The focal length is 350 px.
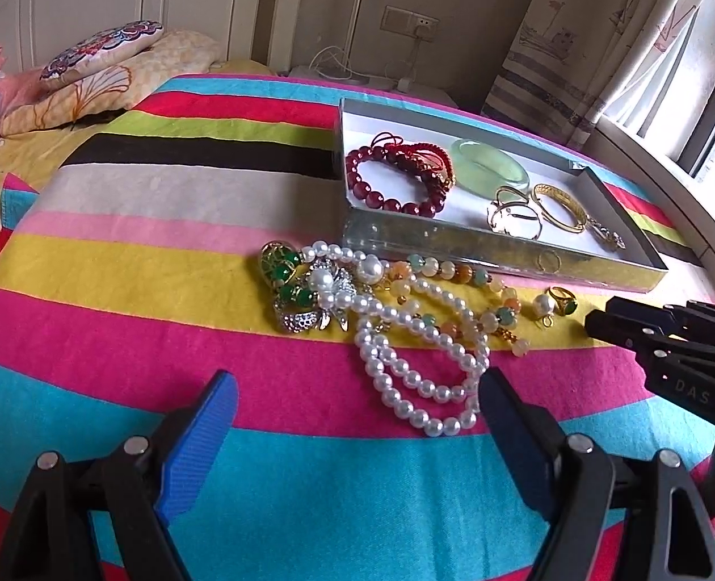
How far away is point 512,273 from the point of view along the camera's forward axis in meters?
0.204

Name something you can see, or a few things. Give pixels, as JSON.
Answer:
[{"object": "white pearl strand", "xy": [418, 363]}]

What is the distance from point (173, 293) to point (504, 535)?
182mm

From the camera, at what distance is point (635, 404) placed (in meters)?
0.160

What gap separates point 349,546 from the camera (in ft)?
0.326

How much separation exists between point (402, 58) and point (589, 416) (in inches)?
44.71

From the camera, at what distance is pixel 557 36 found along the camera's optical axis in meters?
0.603

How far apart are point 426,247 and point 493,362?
7.0 centimetres

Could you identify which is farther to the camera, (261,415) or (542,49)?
(542,49)

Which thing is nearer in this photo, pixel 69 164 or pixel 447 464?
pixel 447 464

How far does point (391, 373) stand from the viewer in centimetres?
14.9

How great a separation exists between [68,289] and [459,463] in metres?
0.204

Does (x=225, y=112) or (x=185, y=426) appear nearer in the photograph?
(x=185, y=426)

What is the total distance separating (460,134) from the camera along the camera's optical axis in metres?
0.302

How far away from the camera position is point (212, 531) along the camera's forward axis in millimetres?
92

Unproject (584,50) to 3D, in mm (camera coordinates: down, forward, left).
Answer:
(-611, 594, -583)

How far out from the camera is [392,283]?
6.60 inches

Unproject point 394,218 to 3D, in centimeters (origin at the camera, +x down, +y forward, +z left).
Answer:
(-3.5, 16.9, -1.8)
